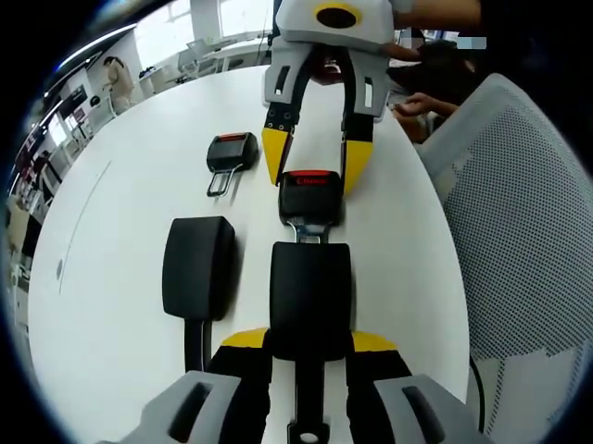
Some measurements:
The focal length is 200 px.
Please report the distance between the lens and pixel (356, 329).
Approx. 13.1 centimetres.

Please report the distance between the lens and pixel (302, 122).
Approx. 24.3 centimetres.

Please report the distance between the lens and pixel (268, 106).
Approx. 13.5 centimetres.

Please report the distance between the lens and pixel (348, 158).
Approx. 14.7 centimetres.

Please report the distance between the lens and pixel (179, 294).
Approx. 11.3 centimetres.

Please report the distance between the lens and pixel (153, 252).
Approx. 15.3 centimetres.

